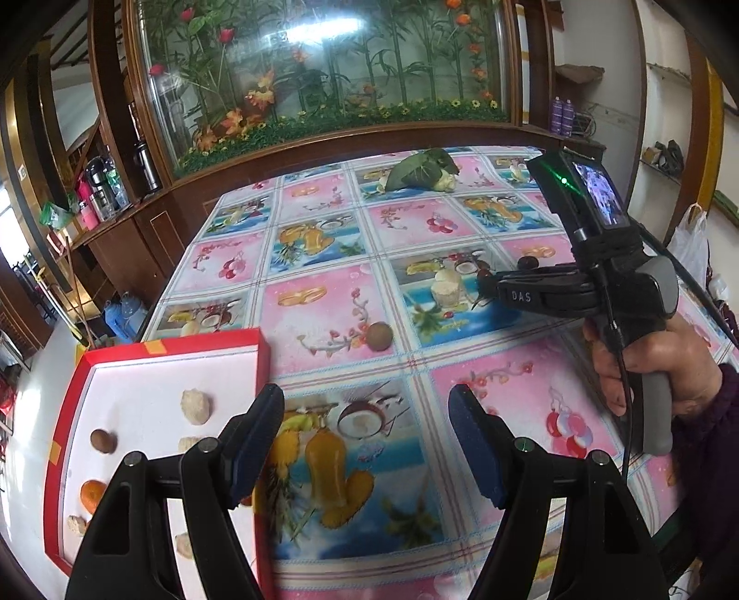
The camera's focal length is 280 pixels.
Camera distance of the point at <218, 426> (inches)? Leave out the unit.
7
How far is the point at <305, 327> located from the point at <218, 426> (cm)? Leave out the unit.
12
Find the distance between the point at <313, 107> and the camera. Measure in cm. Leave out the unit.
104
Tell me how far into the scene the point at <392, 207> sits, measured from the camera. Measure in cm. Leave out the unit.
42
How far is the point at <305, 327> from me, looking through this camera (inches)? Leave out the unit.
10
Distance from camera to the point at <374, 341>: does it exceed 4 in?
Yes
